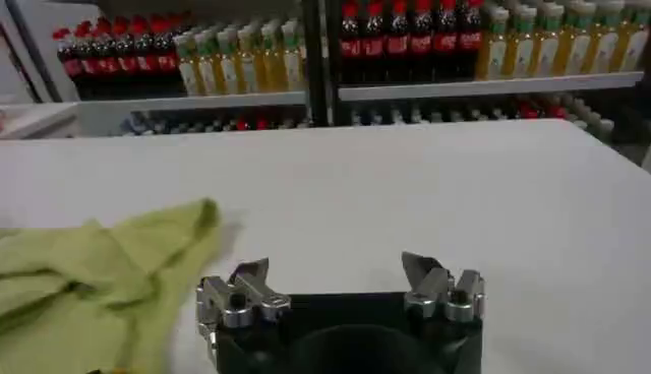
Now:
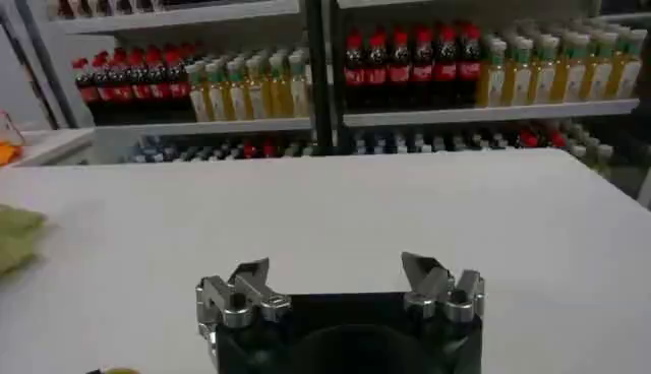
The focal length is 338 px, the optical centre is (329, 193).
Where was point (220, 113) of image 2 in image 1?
[211, 87]
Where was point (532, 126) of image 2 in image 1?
[532, 101]
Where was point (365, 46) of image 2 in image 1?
[362, 15]
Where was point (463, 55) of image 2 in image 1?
[463, 24]
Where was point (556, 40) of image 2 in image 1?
[562, 8]
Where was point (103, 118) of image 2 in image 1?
[88, 92]
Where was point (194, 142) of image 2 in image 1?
[185, 118]
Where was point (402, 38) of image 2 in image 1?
[400, 6]
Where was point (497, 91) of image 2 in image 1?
[498, 64]
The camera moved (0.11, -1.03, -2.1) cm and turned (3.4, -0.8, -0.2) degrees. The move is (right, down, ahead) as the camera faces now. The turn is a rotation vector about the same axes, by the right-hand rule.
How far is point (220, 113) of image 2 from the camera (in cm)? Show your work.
Same point in image 1: (211, 87)
Lens distortion: small
Corrected for the turn = (211, 87) rotated by (-3.4, 0.8, 0.2) degrees = (218, 109)
Disparity in y = 109 - 113 = -4 px, too small to triangulate
Estimated depth: about 118.1 cm
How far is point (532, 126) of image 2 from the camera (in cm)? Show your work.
Same point in image 1: (532, 101)
Lens distortion: small
Corrected for the turn = (532, 101) rotated by (-3.4, 0.8, 0.2) degrees = (536, 122)
Disparity in x = 536 - 532 = 4 px, too small to triangulate
Estimated depth: about 118.7 cm
